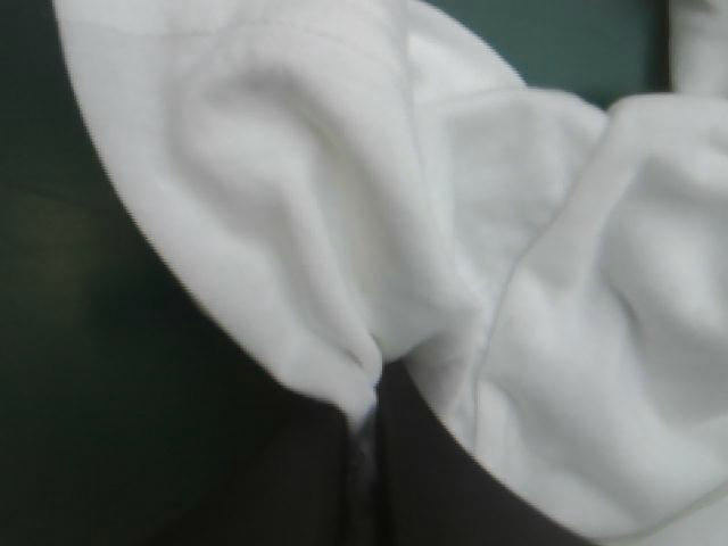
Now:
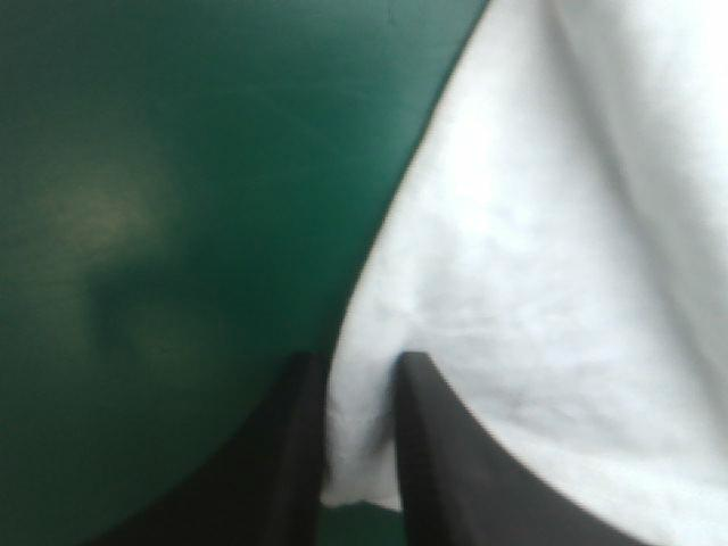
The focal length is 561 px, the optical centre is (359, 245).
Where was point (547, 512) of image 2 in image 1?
on the gripper
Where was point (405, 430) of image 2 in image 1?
on the gripper
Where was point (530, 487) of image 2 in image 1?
on the gripper
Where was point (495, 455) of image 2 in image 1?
on the gripper
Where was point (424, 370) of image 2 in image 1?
on the gripper
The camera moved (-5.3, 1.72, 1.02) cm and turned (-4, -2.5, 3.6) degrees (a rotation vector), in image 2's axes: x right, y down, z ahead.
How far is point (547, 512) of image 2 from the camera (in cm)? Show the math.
In image 1: it moves with the camera, so can't triangulate
Depth ≈ 6.4 cm
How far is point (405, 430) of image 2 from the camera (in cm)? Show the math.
In image 1: it moves with the camera, so can't triangulate
Depth ≈ 10.2 cm
